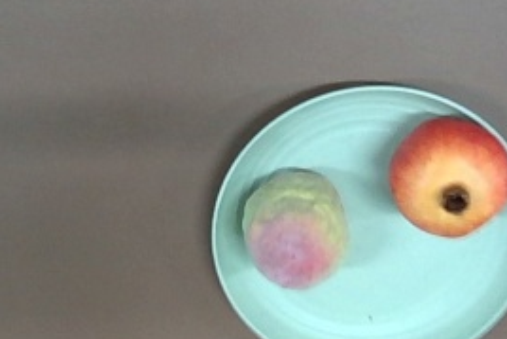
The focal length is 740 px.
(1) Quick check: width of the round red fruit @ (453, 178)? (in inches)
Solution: I'd put it at 2.9 in.
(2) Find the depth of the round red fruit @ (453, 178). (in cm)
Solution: Somewhere near 44.1 cm.
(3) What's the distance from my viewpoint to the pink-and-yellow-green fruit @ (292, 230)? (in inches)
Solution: Close to 18.8 in.
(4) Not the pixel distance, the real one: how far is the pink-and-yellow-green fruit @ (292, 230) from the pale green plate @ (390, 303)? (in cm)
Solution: Around 13.2 cm, point to point.
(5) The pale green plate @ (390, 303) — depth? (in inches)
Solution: Maybe 22.0 in.
